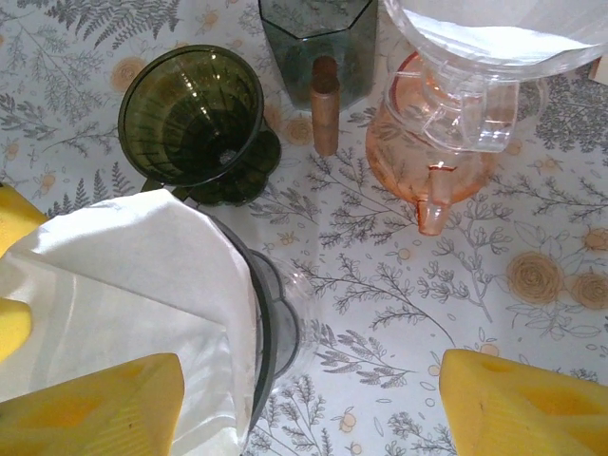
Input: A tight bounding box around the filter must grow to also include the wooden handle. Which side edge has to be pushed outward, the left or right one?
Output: right
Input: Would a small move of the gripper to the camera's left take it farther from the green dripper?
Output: no
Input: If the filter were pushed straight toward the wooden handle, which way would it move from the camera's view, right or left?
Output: right
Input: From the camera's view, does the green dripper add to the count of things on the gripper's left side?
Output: yes
